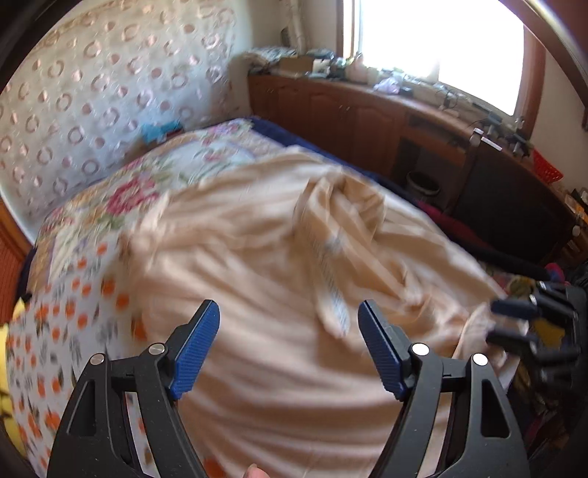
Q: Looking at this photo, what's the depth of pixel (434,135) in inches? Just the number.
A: 33.9
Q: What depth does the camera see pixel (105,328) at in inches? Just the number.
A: 6.8
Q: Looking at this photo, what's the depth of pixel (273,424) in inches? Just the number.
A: 4.7
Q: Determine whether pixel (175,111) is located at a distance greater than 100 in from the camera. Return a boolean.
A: False
